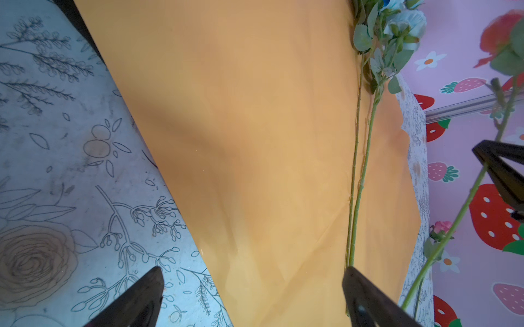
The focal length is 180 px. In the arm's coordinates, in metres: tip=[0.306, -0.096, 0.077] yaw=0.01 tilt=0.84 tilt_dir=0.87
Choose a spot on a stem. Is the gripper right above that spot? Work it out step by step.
Stem: at (379, 90)
Where the gripper would land: (204, 249)
Error right in the picture ≈ 0.337 m
Error up in the picture ≈ 0.233 m
Picture right, in the arm's axes = (cos(yaw), sin(yaw)) = (cos(0.01), sin(0.01)) = (1.000, 0.010)
Picture up, in the arm's axes = (-sin(yaw), cos(yaw)) = (-0.010, 1.000)
Move = error right × picture right + error up × picture up = 0.337 × (1.000, 0.010) + 0.233 × (-0.010, 1.000) = (0.335, 0.236) m
Target = tip + move = (0.306, -0.096) + (0.335, 0.236) = (0.641, 0.140) m
Distance to move = √(0.335² + 0.236²) = 0.410 m
Lined up (within 0.02 m)? 0.410 ≥ 0.02, so no
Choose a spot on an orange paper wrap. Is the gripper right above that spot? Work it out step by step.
Orange paper wrap: at (235, 77)
Where the gripper would land: (204, 249)
Error right in the picture ≈ 0.023 m
Error up in the picture ≈ 0.146 m
Picture right, in the arm's axes = (cos(yaw), sin(yaw)) = (cos(0.01), sin(0.01)) = (1.000, 0.010)
Picture up, in the arm's axes = (-sin(yaw), cos(yaw)) = (-0.010, 1.000)
Move = error right × picture right + error up × picture up = 0.023 × (1.000, 0.010) + 0.146 × (-0.010, 1.000) = (0.022, 0.146) m
Target = tip + move = (0.306, -0.096) + (0.022, 0.146) = (0.328, 0.050) m
Distance to move = √(0.022² + 0.146²) = 0.148 m
Lined up (within 0.02 m)? 0.148 ≥ 0.02, so no
